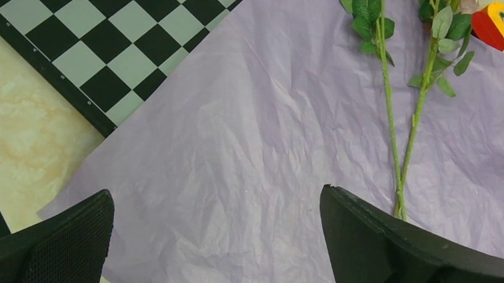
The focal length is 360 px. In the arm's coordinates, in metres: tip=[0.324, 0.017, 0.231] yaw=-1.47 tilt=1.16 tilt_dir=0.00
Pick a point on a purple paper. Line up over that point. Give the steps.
Purple paper: pixel (257, 129)
Going straight down, the gripper lands at: (175, 227)
Error right in the image ≈ 0.080 m
Error up in the image ≈ 0.101 m
Image right, in the arm's axes = (cos(yaw), sin(yaw)) = (cos(-1.47), sin(-1.47)) = (0.101, -0.995)
Image up, in the arm's axes = (-sin(yaw), cos(yaw)) = (0.995, 0.101)
Move = error right · image right + error up · image up = 0.080 · (0.101, -0.995) + 0.101 · (0.995, 0.101) = (0.109, -0.069) m
Target = tip + move = (0.324, 0.017) + (0.109, -0.069) = (0.433, -0.052) m
Distance to move = √(0.109² + (-0.069)²) = 0.129 m
Lined up already (within 0.02 m)? 0.129 ≥ 0.02, so no
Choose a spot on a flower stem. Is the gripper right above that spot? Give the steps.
Flower stem: pixel (380, 39)
Going straight down, the gripper lands at: (175, 227)
Error right in the image ≈ 0.243 m
Error up in the image ≈ 0.230 m
Image right, in the arm's axes = (cos(yaw), sin(yaw)) = (cos(-1.47), sin(-1.47)) = (0.101, -0.995)
Image up, in the arm's axes = (-sin(yaw), cos(yaw)) = (0.995, 0.101)
Move = error right · image right + error up · image up = 0.243 · (0.101, -0.995) + 0.230 · (0.995, 0.101) = (0.253, -0.219) m
Target = tip + move = (0.324, 0.017) + (0.253, -0.219) = (0.577, -0.202) m
Distance to move = √(0.253² + (-0.219)²) = 0.335 m
Lined up (within 0.02 m)? 0.335 ≥ 0.02, so no
